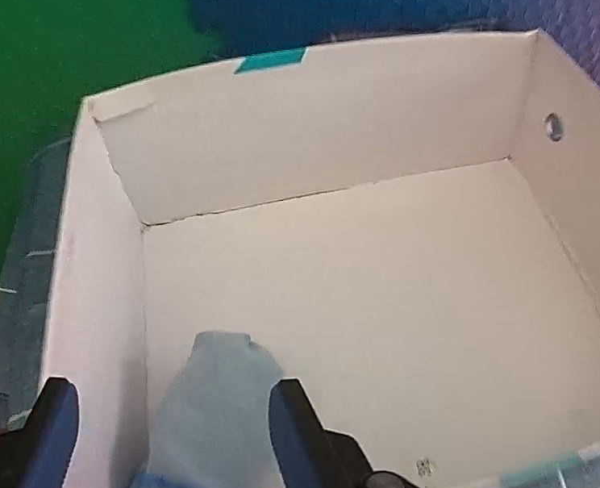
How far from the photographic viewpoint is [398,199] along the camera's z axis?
34.0 centimetres

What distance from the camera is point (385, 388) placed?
10.23 inches

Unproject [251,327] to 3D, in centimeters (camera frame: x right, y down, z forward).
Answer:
(-2.8, 4.9, 28.5)

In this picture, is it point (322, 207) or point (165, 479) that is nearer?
point (165, 479)

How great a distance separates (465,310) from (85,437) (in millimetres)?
221

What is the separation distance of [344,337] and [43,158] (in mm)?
300

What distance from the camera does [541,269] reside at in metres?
0.302

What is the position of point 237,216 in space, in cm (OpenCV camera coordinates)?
(-4.2, -1.9, 33.5)

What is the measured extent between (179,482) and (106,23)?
14.39 inches

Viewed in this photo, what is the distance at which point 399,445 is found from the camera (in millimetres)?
240

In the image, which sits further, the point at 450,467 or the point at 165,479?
the point at 450,467

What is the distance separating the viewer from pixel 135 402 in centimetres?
23.8

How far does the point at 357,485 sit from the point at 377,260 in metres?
0.235

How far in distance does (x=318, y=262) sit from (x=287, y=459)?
0.705 ft

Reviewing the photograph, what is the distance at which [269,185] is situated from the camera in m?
0.328

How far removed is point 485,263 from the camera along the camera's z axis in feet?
1.009

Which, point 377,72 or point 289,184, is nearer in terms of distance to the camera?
point 377,72

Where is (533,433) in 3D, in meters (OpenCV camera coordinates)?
(0.136, 0.100, 0.241)

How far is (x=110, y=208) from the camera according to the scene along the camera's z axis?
0.856 ft

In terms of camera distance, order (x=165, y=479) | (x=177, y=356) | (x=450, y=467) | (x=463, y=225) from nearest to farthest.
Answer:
1. (x=165, y=479)
2. (x=450, y=467)
3. (x=177, y=356)
4. (x=463, y=225)

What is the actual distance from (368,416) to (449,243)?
128mm

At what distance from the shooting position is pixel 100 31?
377 mm

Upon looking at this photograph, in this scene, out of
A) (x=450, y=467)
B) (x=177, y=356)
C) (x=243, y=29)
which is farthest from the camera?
(x=243, y=29)
